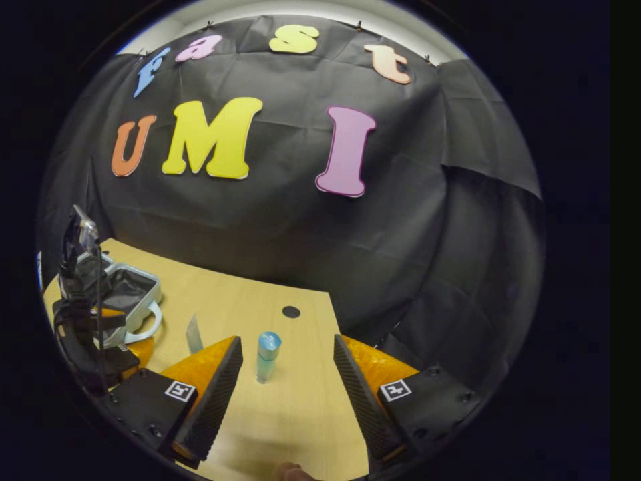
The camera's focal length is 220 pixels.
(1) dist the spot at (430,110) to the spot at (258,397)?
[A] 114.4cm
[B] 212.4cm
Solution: A
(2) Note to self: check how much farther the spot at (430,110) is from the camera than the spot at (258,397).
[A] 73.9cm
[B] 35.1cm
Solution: B
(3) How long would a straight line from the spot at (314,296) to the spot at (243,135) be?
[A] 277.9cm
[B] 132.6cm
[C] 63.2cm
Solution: C
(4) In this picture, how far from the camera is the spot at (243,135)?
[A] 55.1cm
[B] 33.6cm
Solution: A
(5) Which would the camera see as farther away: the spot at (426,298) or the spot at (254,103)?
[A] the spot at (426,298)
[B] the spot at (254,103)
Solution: A
